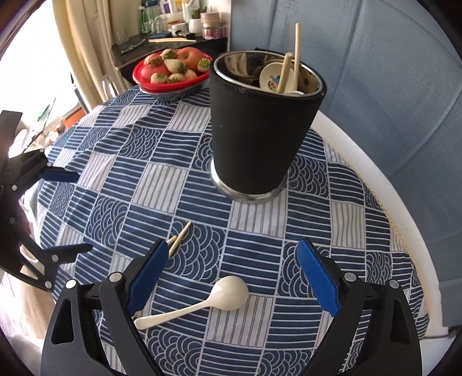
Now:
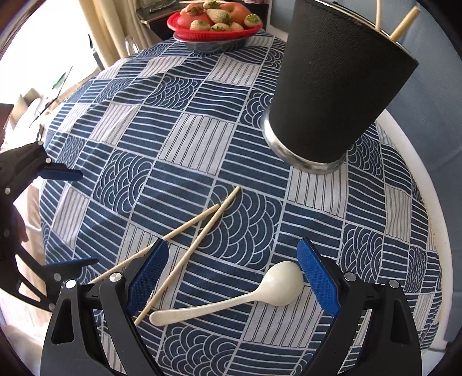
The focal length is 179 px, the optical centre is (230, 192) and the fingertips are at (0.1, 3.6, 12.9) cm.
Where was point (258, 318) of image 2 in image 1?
[215, 321]
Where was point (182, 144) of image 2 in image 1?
[149, 190]
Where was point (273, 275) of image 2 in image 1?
[221, 287]
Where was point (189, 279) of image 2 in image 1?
[160, 292]
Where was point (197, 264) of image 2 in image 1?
[165, 280]
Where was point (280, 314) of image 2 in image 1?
[232, 317]
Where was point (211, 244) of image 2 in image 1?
[173, 266]
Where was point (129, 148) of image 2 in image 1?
[110, 194]
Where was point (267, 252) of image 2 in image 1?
[215, 269]
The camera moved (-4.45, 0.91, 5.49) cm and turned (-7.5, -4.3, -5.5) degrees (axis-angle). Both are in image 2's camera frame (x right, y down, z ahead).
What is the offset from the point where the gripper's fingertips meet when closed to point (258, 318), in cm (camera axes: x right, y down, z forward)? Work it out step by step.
In image 1: (215, 321)
Lens distortion: too large to triangulate
Estimated depth ~ 13.6 cm
Right of the camera ~ 2.7 cm
Down from the camera ~ 11.9 cm
Offset = (right, down, depth) - fingertips = (2.7, 11.9, 13.6) - (0.1, 3.6, 12.9) = (2.6, 8.3, 0.7) cm
Between the fingers? no
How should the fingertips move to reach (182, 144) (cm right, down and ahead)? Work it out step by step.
In image 1: (149, 190)
Lens distortion: too large to triangulate
Estimated depth ~ 19.4 cm
Right of the camera ~ -5.5 cm
Down from the camera ~ -5.4 cm
Offset = (right, down, depth) - fingertips = (-5.5, -5.4, 19.4) - (0.1, 3.6, 12.9) = (-5.6, -9.0, 6.5) cm
Between the fingers? no
